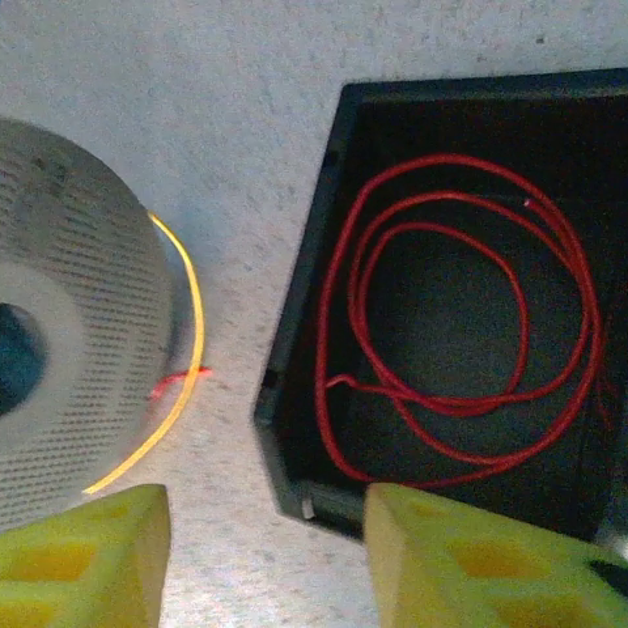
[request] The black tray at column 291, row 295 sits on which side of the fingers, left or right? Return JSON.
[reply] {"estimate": "right"}
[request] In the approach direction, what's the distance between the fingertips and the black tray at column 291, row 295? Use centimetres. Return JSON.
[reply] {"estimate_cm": 11.2}
